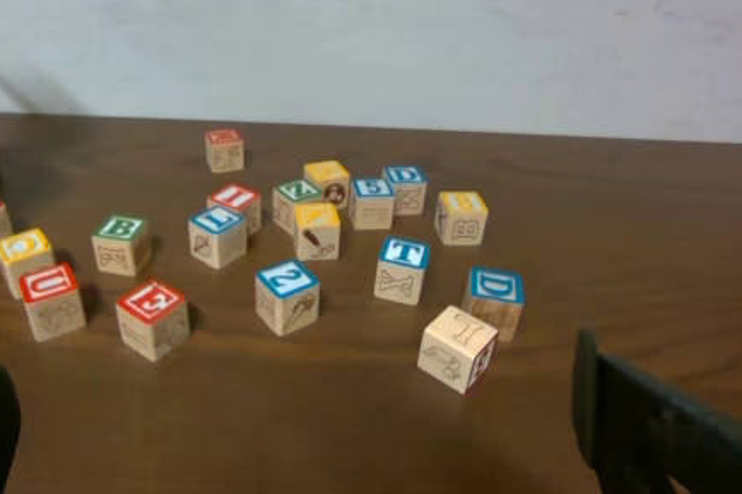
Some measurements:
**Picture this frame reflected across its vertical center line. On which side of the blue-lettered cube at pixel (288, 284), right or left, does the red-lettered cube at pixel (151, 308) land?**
right

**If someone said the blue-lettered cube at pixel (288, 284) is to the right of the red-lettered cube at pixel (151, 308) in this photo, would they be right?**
yes

